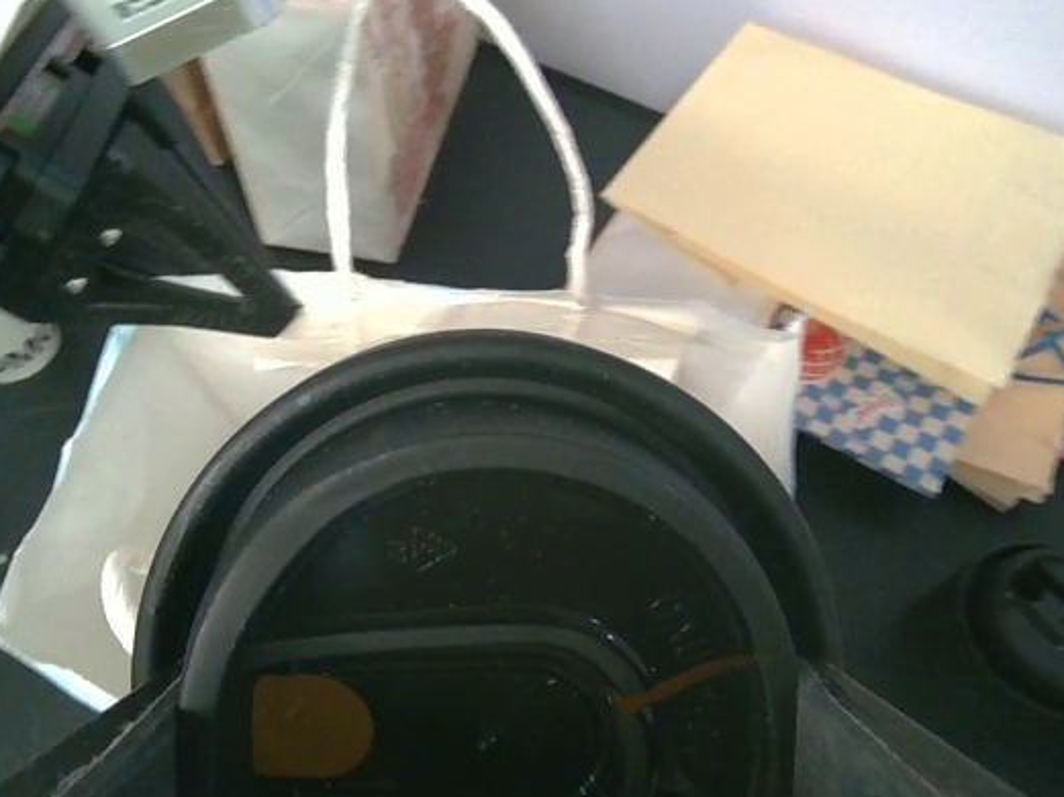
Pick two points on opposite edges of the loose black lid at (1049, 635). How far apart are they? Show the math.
Actual span ≈ 7.7 cm
Opposite edges: (1049, 548), (1049, 712)
Span in pixels = 712 - 548 = 164 px
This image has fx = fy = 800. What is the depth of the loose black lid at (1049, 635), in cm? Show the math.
Depth = focal length × actual span / span in pixels = 800 × 7.7 / 164 = 37.6 cm
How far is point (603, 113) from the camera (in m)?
0.709
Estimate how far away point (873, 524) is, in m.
0.493
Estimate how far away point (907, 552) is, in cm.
48.3
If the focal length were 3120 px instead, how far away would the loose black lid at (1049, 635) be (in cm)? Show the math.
Depth = focal length × actual span / span in pixels = 3120 × 7.7 / 164 = 146.5 cm
